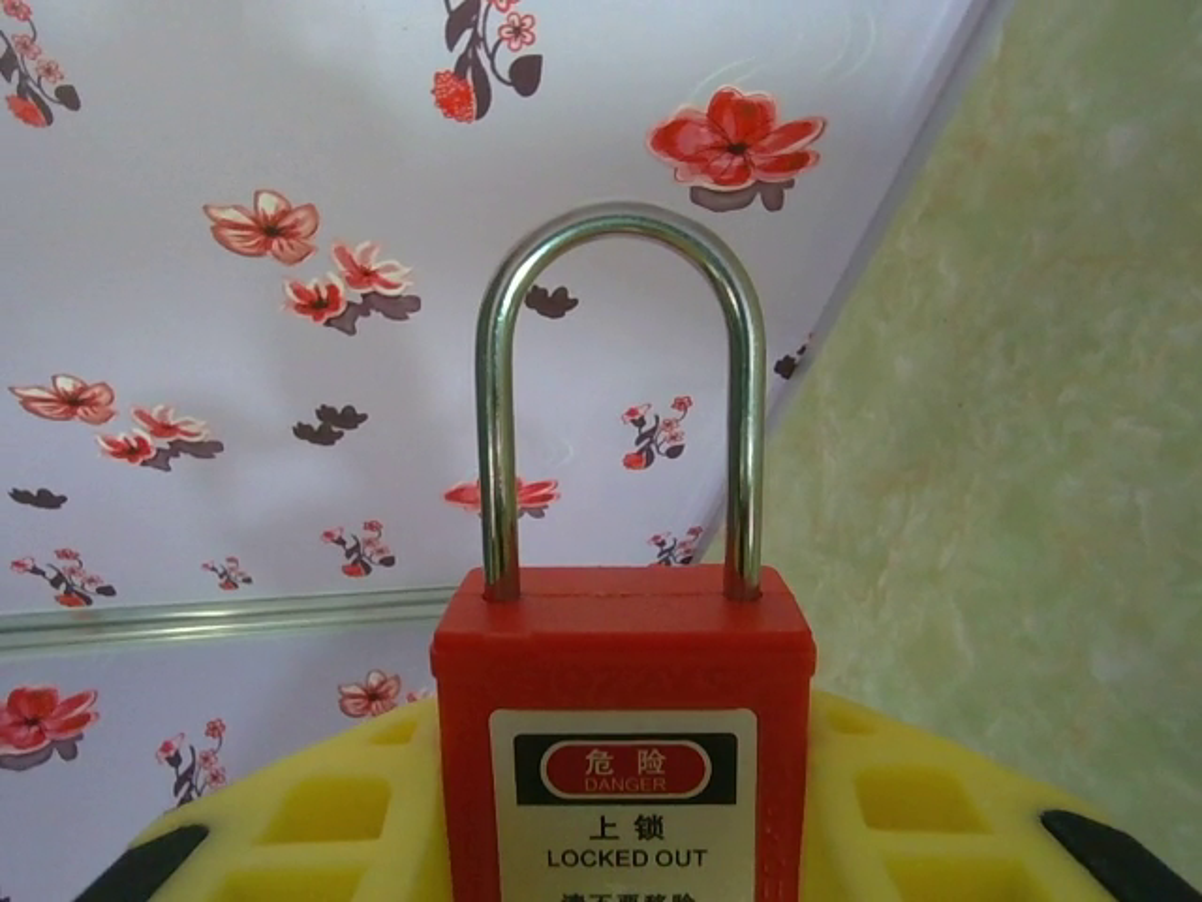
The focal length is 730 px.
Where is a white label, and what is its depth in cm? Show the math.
Pixel: (624, 807)
Endpoints: (496, 806), (754, 806)
Size in pixels = 754 - 496 = 258 px
Real size ~ 2.6 cm
Depth = focal length * real size / size in pixels = 730 * 2.6 / 258 = 7.4 cm
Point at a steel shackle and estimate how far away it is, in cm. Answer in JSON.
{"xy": [645, 220], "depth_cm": 8.0}
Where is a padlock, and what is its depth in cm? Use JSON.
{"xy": [624, 705], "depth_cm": 7.2}
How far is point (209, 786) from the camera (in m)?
0.762
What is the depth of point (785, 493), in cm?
66.1
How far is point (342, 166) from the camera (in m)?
0.454
